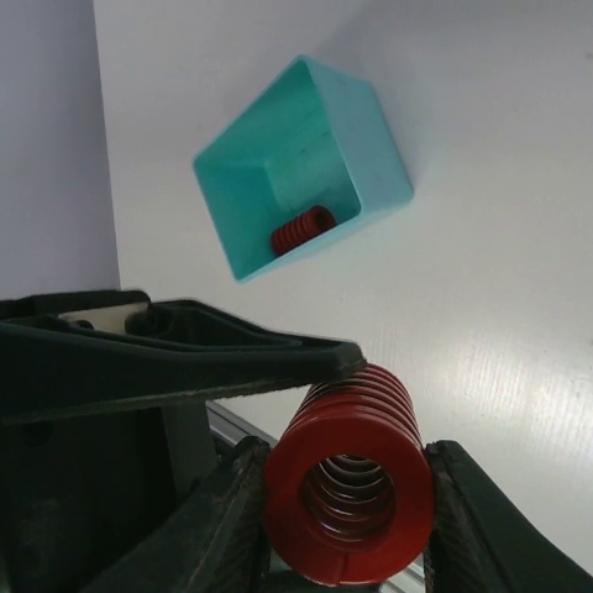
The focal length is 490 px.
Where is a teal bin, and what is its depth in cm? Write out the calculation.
Position in the image: (310, 148)
Endpoints: (205, 199), (384, 117)
Size in pixels = sqrt((384 - 205)^2 + (199 - 117)^2) = 197 px
Actual size ≈ 15.4 cm
Depth = focal length * actual size / size in pixels = 490 * 15.4 / 197 = 38.3 cm
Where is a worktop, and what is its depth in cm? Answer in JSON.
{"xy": [531, 247], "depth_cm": 29.8}
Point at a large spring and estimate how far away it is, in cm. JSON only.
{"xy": [349, 500], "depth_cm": 9.5}
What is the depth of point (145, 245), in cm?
57.7
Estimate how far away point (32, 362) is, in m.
0.10
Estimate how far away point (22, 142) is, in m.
0.56
